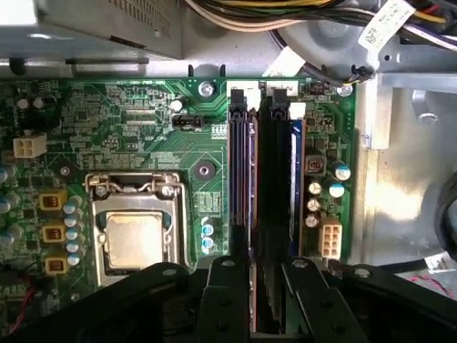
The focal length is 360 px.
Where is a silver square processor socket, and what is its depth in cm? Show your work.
Position in the image: (133, 247)
Edge pixels: (106, 240), (163, 240)
Span in the image = 163 - 106 = 57 px
Real span ≈ 3.1 cm
Depth = focal length * real span / span in the image = 360 * 3.1 / 57 = 19.6 cm
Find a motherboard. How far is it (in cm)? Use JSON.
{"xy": [75, 184], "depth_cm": 19.5}
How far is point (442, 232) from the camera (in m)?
0.211
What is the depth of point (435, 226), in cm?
21.3
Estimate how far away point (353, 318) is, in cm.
7.8
